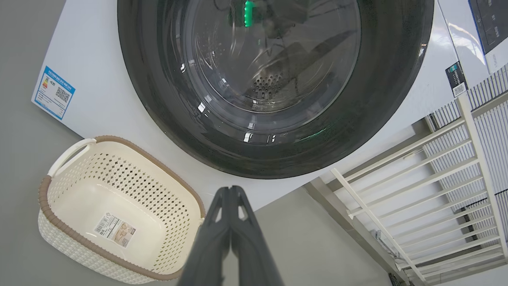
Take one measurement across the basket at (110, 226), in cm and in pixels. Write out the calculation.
True span ≈ 22.9 cm
Endpoints: (90, 268), (147, 154)
Apparent span = √((147 - 90)² + (268 - 154)²) = 127 px
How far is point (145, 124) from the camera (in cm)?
45.5
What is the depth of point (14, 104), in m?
0.439
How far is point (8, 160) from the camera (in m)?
0.384
